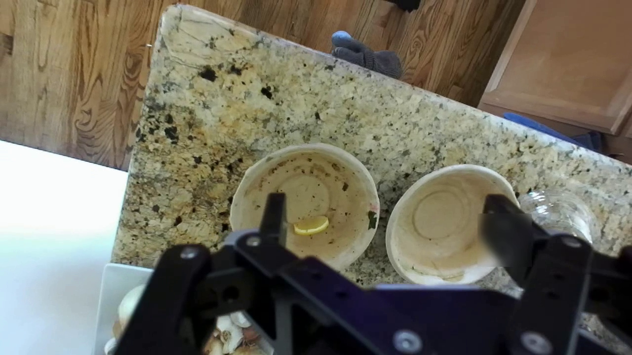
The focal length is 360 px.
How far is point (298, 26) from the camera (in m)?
1.36
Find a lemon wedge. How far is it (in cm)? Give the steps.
Location: (310, 226)
Opposite edges: (294, 229), (328, 222)
Size in the image = sqrt((328 - 294)**2 + (229 - 222)**2) = 35 px
Physical size ~ 5.4 cm
Depth = focal length * physical size / size in the image = 360 * 5.4 / 35 = 55.5 cm
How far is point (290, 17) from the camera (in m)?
1.34
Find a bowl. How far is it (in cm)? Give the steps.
Location: (323, 179)
Opposite edges: (245, 172), (376, 225)
Size in the image = sqrt((376 - 245)**2 + (225 - 172)**2) = 141 px
Physical size ~ 19.8 cm
Depth = focal length * physical size / size in the image = 360 * 19.8 / 141 = 50.6 cm
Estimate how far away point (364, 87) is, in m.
0.52
